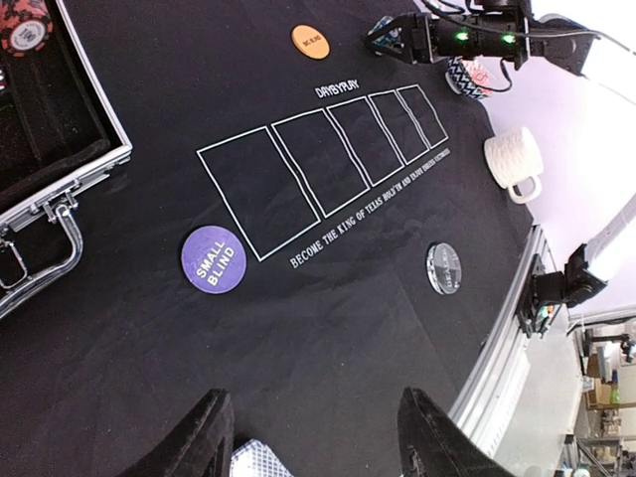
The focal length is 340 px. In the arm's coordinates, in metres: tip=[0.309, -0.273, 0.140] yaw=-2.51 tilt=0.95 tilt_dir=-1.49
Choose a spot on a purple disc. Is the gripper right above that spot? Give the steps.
Purple disc: at (213, 253)
Going straight down, the gripper lands at: (194, 368)
Gap right in the image: about 0.007 m
Gap up in the image: about 0.078 m
Image right, in the arm's axes = (cos(yaw), sin(yaw)) = (cos(-2.51), sin(-2.51)) = (-0.807, -0.590)
Image up, in the arm's axes = (-sin(yaw), cos(yaw)) = (0.590, -0.807)
Move = gap right * image right + gap up * image up = 0.007 * (-0.807, -0.590) + 0.078 * (0.590, -0.807) = (0.040, -0.067) m
Goal = tip + move = (0.309, -0.273) + (0.040, -0.067) = (0.349, -0.340) m
Length of the move = sqrt(0.040^2 + (-0.067)^2) = 0.078 m
Lined up (within 0.02 m)? 0.078 >= 0.02, so no
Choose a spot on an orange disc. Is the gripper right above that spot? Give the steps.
Orange disc: at (312, 44)
Going straight down, the gripper lands at: (194, 368)
Gap right in the image: about 0.086 m
Gap up in the image: about 0.335 m
Image right, in the arm's axes = (cos(yaw), sin(yaw)) = (cos(-2.51), sin(-2.51)) = (-0.807, -0.590)
Image up, in the arm's axes = (-sin(yaw), cos(yaw)) = (0.590, -0.807)
Move = gap right * image right + gap up * image up = 0.086 * (-0.807, -0.590) + 0.335 * (0.590, -0.807) = (0.128, -0.321) m
Goal = tip + move = (0.309, -0.273) + (0.128, -0.321) = (0.437, -0.594) m
Length of the move = sqrt(0.128^2 + (-0.321)^2) = 0.346 m
Lined up (within 0.02 m)? 0.346 >= 0.02, so no
